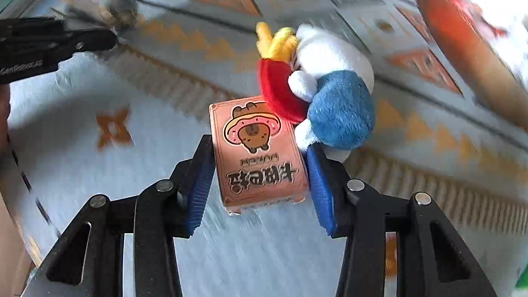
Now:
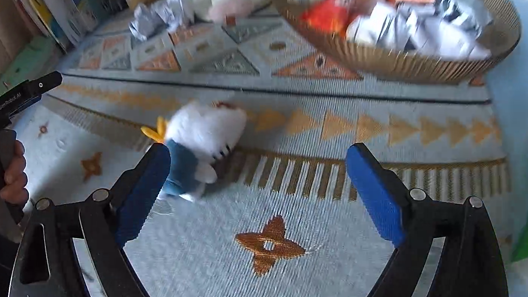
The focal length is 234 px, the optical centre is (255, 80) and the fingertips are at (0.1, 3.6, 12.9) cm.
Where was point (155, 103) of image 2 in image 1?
[222, 52]
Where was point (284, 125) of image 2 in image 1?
[401, 125]
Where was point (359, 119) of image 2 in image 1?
[462, 138]
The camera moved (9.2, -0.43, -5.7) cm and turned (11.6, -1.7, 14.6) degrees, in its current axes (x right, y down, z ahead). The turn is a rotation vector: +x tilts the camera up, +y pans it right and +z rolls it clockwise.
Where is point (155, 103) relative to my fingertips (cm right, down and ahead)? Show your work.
Match in image 1: (222, 52)
Lens distortion: too large to triangulate
Estimated depth ≈ 24.2 cm
Right of the camera ≈ -11.2 cm
Down from the camera ≈ 2.6 cm
Offset = (right, down, depth) - fingertips = (-11.2, 2.6, 24.2) - (0.1, 3.6, 12.9) = (-11.3, -1.0, 11.3) cm
Would the fingertips close on that exact spot? no
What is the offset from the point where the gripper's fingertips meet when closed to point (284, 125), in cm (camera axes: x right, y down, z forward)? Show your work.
Match in image 1: (401, 125)
Lens distortion: too large to triangulate
Estimated depth ≈ 18.5 cm
Right of the camera = (x - centre x) · depth / focal length = (284 - 255) · 18.5 / 234 = 2.3 cm
Down from the camera = (y - centre y) · depth / focal length = (125 - 80) · 18.5 / 234 = 3.6 cm
Offset = (right, down, depth) - fingertips = (2.3, 3.6, 18.5) - (0.1, 3.6, 12.9) = (2.2, 0.0, 5.6) cm
Would the fingertips close on that exact spot? no
